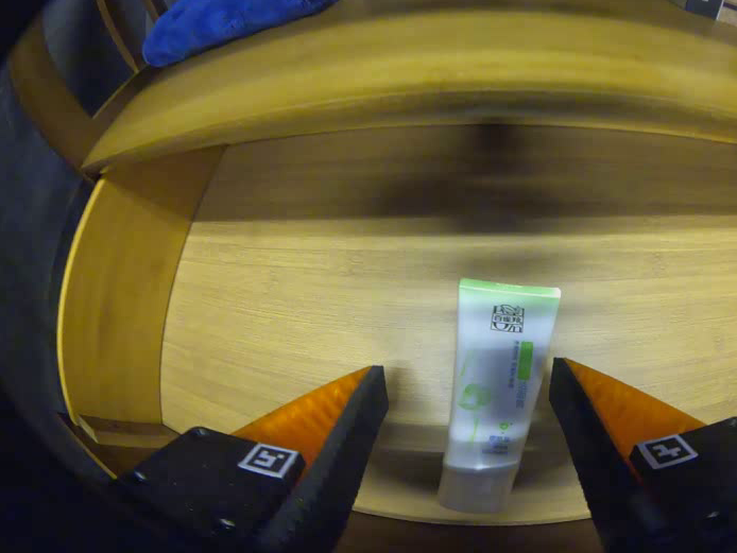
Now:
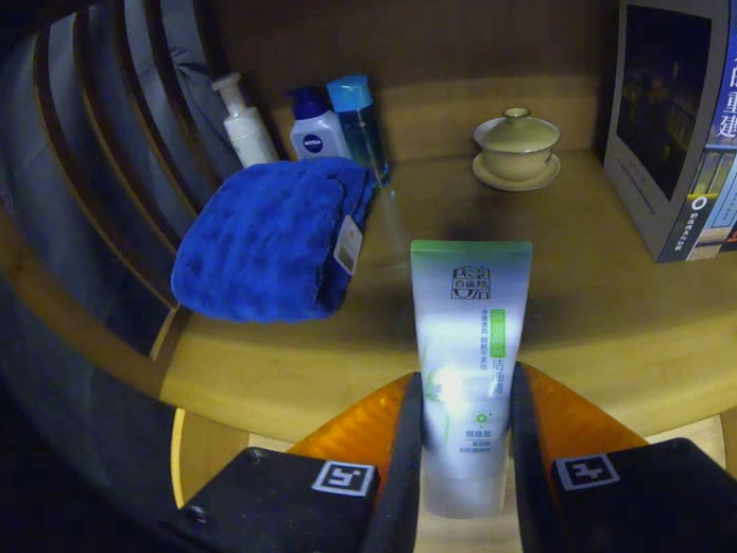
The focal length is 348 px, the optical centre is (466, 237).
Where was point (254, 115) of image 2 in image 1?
out of view
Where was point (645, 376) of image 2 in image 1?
[709, 60]
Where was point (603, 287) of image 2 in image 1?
[632, 7]
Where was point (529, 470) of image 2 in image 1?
on the gripper
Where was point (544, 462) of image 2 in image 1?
on the gripper
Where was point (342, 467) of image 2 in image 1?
on the gripper
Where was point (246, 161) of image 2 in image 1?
out of view
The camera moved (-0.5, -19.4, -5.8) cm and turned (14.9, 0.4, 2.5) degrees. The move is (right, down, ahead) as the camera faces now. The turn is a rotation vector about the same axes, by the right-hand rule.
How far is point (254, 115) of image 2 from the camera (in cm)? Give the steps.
Match in image 1: out of view, so can't triangulate
Depth: about 34.4 cm
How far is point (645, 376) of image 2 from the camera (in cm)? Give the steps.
Match in image 1: (709, 60)
Lens distortion: too large to triangulate
Depth: about 21.1 cm
